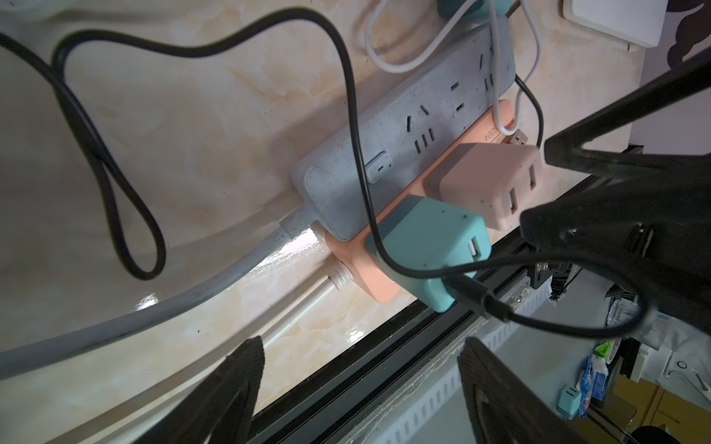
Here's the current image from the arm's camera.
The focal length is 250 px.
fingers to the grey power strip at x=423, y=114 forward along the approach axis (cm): 8.8
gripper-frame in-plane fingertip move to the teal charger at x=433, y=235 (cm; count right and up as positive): +3.4, +3.1
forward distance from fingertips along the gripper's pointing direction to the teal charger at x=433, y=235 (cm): 3.3
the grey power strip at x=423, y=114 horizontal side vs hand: right
